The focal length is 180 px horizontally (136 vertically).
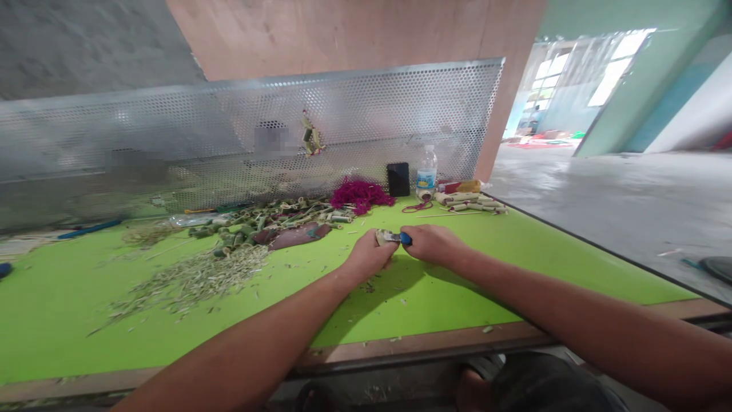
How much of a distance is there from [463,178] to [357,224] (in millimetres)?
503

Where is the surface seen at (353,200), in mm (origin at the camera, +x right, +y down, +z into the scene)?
(-38, -30, 641)

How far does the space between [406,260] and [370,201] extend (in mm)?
342

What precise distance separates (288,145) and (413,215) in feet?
3.752

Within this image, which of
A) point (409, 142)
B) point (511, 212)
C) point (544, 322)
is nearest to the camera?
point (544, 322)

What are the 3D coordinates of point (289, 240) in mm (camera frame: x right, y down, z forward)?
(-208, 125, 500)

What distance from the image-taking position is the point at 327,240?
48.3 centimetres

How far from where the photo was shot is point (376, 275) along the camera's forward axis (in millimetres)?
346

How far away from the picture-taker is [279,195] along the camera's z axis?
76.9 cm

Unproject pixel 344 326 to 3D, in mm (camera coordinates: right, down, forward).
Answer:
(-28, 233, 263)

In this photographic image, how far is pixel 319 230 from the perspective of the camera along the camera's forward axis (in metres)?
0.511

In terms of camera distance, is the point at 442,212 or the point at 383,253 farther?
the point at 442,212

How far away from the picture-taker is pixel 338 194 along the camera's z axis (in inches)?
25.56

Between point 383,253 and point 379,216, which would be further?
point 379,216

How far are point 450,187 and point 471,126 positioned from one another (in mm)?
275

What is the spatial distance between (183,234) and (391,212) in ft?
2.398

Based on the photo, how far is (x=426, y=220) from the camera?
540 mm

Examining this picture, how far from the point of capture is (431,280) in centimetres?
32.8

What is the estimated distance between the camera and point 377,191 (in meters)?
0.654

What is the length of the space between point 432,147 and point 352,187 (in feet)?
1.072

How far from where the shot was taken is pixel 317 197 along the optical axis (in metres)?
0.750

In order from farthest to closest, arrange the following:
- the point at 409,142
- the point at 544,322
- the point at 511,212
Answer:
the point at 409,142 > the point at 511,212 > the point at 544,322
